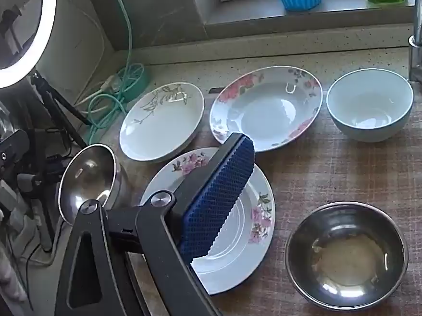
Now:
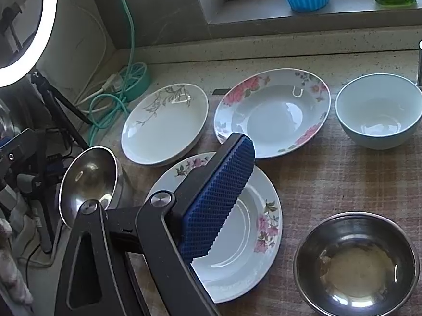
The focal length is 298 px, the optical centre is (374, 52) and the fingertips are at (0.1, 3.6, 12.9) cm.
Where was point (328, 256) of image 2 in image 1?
[319, 245]
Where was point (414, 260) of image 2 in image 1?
[404, 250]
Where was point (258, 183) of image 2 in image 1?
[252, 177]
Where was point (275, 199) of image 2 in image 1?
[268, 191]
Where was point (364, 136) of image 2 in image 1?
[354, 129]
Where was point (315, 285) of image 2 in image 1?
[306, 273]
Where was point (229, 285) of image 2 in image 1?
[224, 277]
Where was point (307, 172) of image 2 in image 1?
[300, 165]
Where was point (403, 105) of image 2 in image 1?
[393, 99]
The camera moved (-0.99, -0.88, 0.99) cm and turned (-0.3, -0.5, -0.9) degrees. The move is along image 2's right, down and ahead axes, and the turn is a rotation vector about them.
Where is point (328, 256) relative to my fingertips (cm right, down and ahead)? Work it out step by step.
In image 1: (319, 245)
Lens distortion: too large to triangulate
Estimated depth ≈ 24.0 cm
Right of the camera ≈ -4.6 cm
Down from the camera ≈ 20.0 cm
Offset = (right, down, depth) - fingertips = (-4.6, 20.0, 24.0) - (0.1, 3.6, 12.9) = (-4.7, 16.4, 11.1) cm
Between the fingers? no
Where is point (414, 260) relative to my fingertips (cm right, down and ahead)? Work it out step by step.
In image 1: (404, 250)
Lens distortion: too large to triangulate
Estimated depth ≈ 21.1 cm
Right of the camera ≈ 3.5 cm
Down from the camera ≈ 18.1 cm
Offset = (right, down, depth) - fingertips = (3.5, 18.1, 21.1) - (0.1, 3.6, 12.9) = (3.4, 14.5, 8.2) cm
Between the fingers? no
